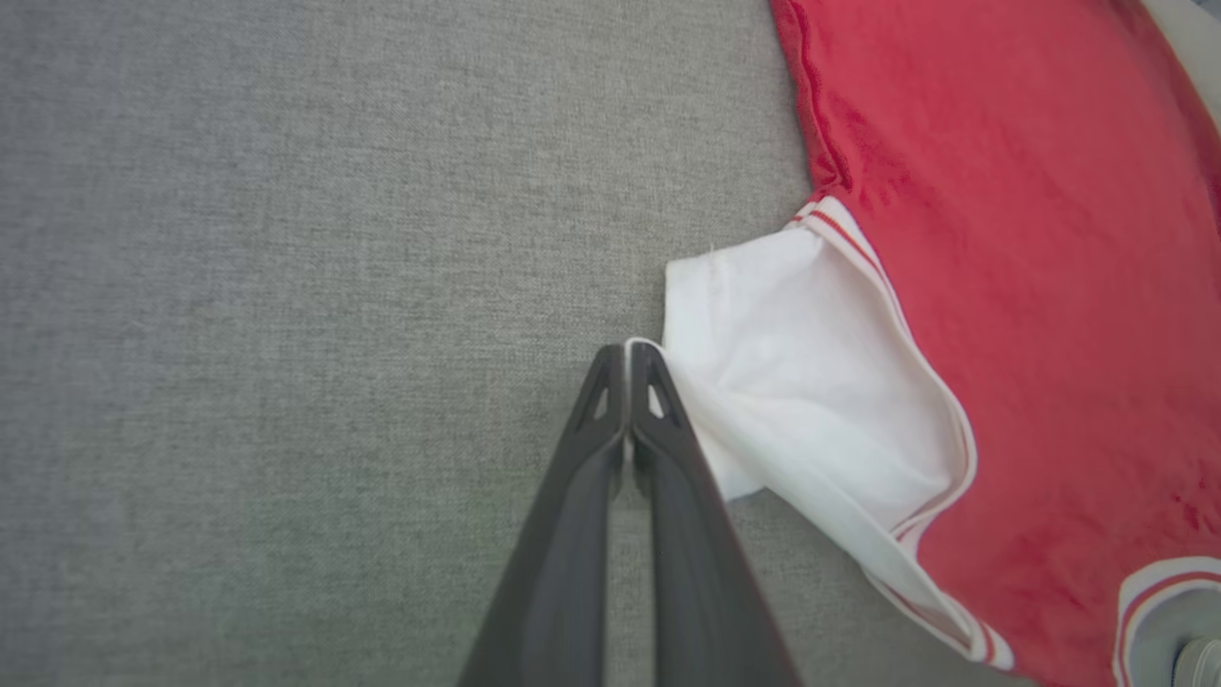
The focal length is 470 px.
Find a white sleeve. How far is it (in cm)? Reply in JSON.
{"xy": [792, 383], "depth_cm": 13.3}
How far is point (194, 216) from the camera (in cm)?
11.1
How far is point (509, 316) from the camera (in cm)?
12.7
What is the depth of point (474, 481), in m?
0.119
